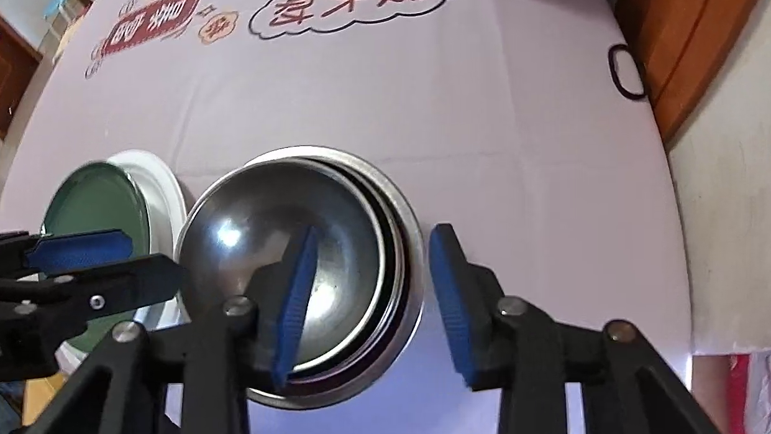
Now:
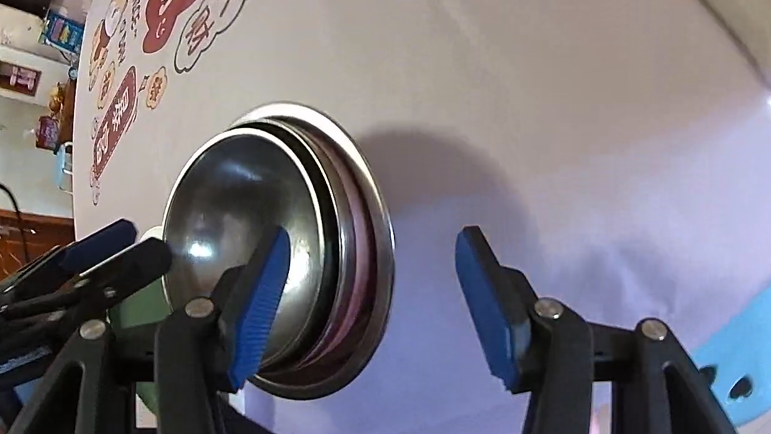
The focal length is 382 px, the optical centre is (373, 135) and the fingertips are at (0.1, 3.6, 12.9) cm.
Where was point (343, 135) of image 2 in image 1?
[412, 223]
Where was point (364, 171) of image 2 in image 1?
[420, 260]
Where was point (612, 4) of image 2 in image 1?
[634, 237]
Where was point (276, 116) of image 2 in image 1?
[361, 173]
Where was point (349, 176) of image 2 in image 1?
[404, 256]
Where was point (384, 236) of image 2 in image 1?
[413, 318]
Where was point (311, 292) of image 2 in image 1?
[343, 334]
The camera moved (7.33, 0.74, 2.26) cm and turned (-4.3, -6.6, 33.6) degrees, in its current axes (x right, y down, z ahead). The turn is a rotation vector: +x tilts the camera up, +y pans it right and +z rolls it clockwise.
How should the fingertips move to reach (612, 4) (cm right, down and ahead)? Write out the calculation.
Same point in image 1: (634, 237)
Lens distortion: too large to triangulate
Depth by eye ≈ 14.8 cm
Right of the camera ≈ 11.4 cm
Down from the camera ≈ -6.3 cm
From the fingertips = (right, down, depth) - fingertips = (11.4, -6.3, 14.8) - (0.1, 3.6, 12.9) = (11.3, -9.9, 1.9) cm
Between the fingers? no
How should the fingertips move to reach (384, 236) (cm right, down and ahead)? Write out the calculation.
Same point in image 1: (413, 318)
Lens distortion: too large to triangulate
Depth by eye ≈ 13.8 cm
Right of the camera = (x - centre x) * depth / focal length = (384 - 373) * 13.8 / 382 = 0.4 cm
Down from the camera = (y - centre y) * depth / focal length = (236 - 135) * 13.8 / 382 = 3.6 cm
From the fingertips = (right, down, depth) - fingertips = (0.4, 3.6, 13.8) - (0.1, 3.6, 12.9) = (0.3, 0.0, 0.9) cm
Between the fingers? maybe
